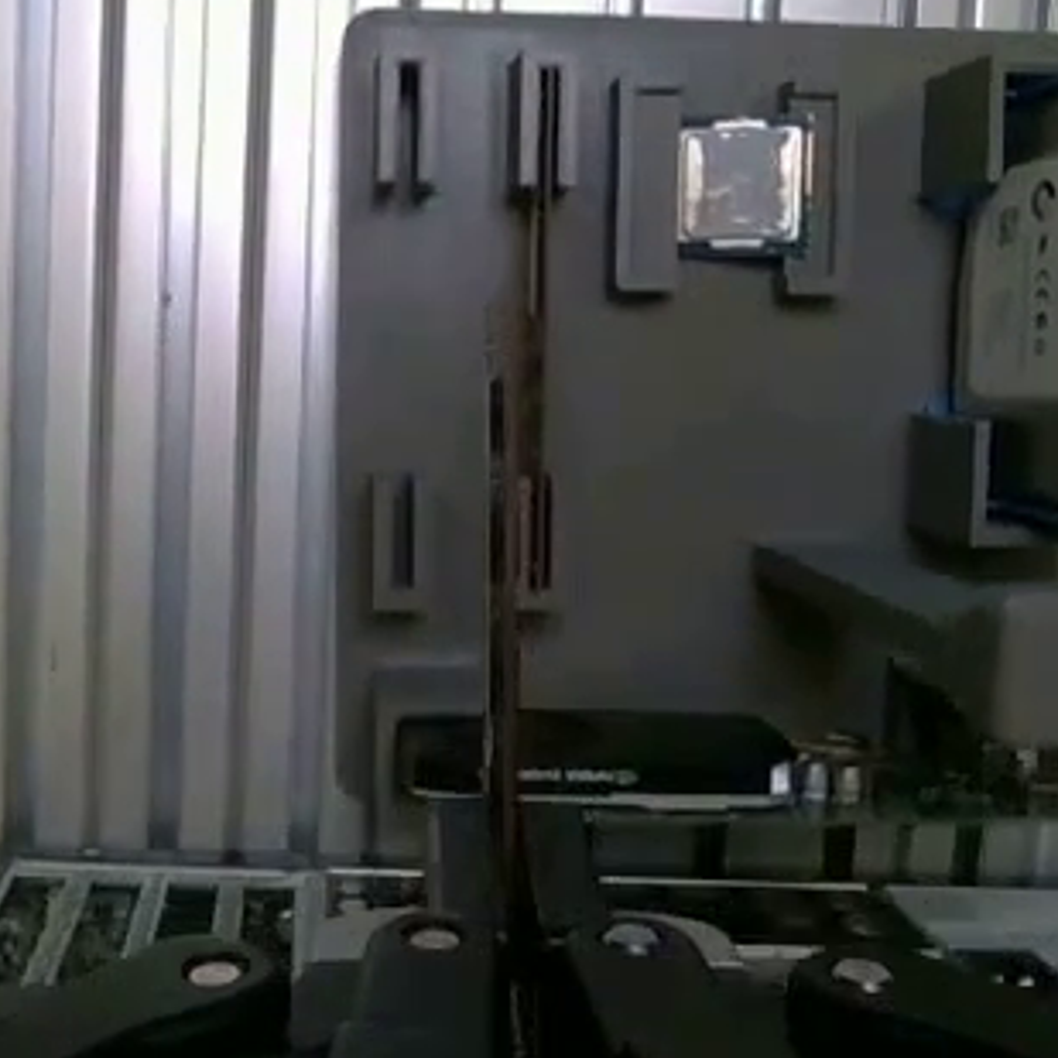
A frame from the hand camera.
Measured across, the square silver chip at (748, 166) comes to 3.4 centimetres.
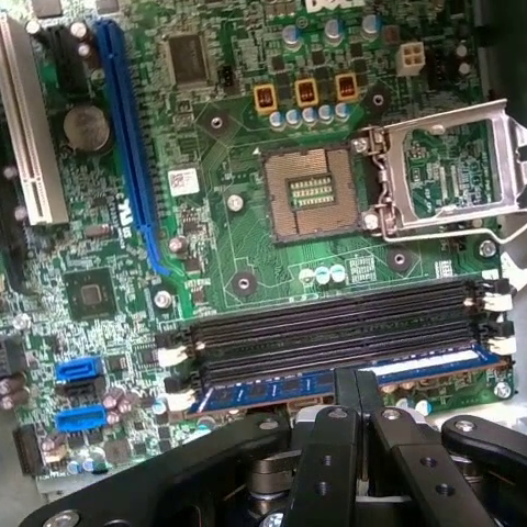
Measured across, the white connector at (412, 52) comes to 1.2 centimetres.
